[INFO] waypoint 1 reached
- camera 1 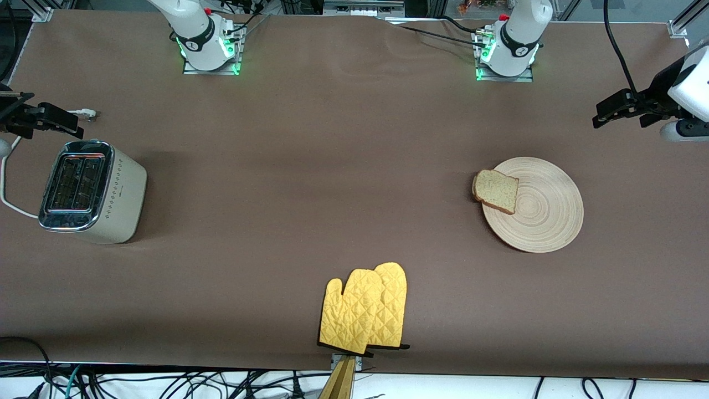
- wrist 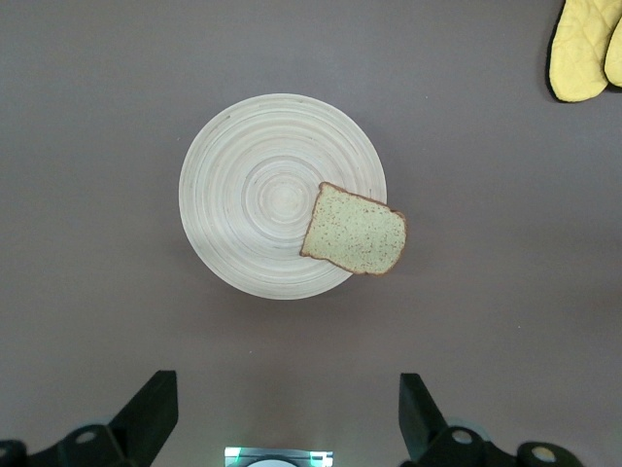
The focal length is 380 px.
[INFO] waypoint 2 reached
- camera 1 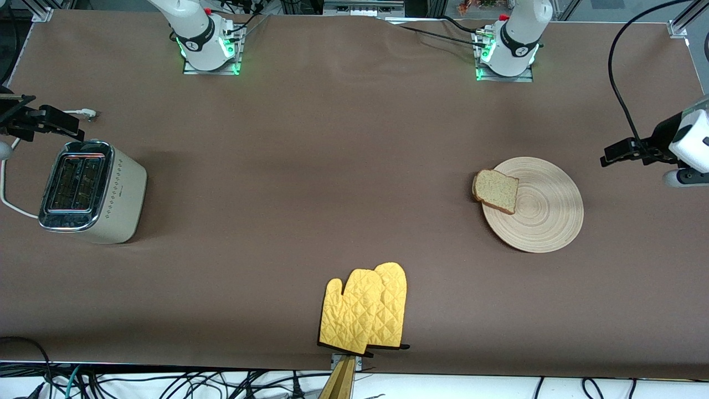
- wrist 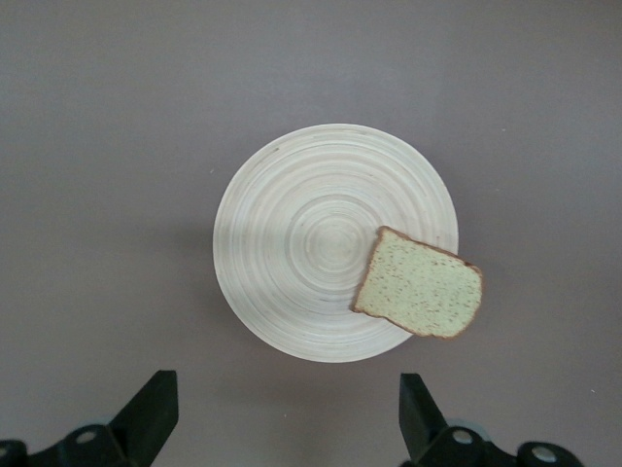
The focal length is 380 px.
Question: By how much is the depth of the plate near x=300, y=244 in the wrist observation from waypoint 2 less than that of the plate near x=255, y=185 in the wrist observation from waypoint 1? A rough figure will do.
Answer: 3 inches.

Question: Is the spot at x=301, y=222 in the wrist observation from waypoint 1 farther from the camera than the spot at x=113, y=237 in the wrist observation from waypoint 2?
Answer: Yes.

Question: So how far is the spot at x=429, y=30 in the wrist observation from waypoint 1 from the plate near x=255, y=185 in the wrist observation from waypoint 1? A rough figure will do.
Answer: 13 inches.

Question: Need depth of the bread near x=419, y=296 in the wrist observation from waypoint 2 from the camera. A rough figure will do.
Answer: 18 inches.

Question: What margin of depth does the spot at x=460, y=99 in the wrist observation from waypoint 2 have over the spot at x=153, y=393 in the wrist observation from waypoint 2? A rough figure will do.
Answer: 13 inches.

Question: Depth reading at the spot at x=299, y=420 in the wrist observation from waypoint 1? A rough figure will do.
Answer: 27 inches.

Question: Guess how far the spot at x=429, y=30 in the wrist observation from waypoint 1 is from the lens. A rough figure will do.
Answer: 21 inches.

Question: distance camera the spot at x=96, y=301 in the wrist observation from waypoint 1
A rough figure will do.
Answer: 24 inches.

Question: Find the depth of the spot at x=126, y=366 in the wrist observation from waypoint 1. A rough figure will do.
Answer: 25 inches.

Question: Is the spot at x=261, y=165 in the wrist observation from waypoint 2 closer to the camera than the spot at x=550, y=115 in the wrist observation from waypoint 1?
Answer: Yes.

